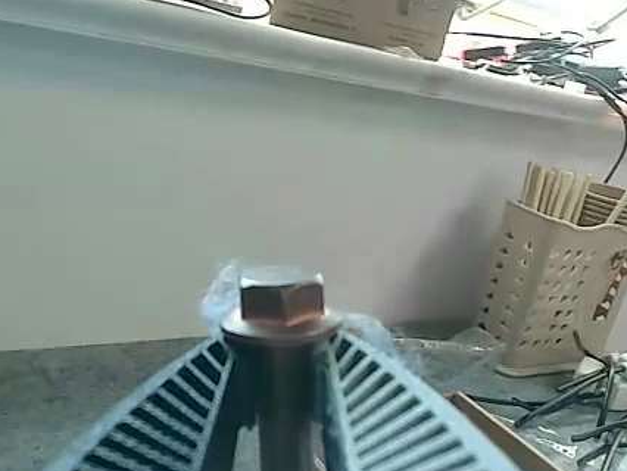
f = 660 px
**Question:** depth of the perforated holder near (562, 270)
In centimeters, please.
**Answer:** ~63.2 centimetres

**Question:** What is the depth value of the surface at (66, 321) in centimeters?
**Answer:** ~51.7 centimetres

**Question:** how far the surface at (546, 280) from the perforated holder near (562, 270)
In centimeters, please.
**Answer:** ~2.0 centimetres

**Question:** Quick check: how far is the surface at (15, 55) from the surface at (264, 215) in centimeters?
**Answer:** ~23.1 centimetres

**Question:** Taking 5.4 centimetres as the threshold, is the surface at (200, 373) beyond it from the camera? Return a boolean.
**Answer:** true

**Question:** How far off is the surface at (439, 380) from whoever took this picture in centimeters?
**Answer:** ~60.5 centimetres

